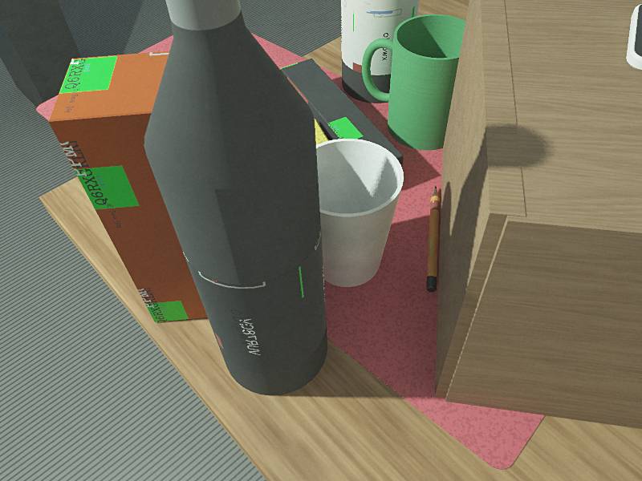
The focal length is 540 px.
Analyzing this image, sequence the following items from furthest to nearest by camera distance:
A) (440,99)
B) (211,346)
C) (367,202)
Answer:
(440,99)
(367,202)
(211,346)

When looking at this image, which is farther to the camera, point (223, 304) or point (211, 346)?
point (211, 346)

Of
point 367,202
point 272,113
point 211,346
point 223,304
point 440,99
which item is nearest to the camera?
point 272,113

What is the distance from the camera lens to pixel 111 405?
1.36 m

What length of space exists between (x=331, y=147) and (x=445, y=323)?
173 mm

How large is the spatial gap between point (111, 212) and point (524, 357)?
29.1cm

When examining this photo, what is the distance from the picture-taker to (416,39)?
0.59 meters

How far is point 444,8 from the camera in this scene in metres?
0.81

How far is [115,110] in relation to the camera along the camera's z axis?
310 millimetres

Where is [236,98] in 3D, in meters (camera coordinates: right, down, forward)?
(-0.037, -0.063, 0.237)

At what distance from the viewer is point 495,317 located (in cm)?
32.2

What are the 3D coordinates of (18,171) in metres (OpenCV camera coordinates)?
(-1.081, -0.245, 1.926)

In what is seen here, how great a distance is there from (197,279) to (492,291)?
6.89 inches

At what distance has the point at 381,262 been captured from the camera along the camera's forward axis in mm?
511

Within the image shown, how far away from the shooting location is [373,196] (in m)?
0.48

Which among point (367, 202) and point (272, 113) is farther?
point (367, 202)

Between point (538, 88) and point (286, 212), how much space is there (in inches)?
6.76

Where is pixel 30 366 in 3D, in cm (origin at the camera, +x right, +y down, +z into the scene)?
(-77.2, 33.5, 143.3)

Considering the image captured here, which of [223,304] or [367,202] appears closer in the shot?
[223,304]

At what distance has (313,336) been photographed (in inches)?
15.44

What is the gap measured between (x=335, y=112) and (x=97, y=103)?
322 millimetres

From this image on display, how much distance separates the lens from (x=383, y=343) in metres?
0.46

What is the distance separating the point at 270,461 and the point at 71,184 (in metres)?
0.38
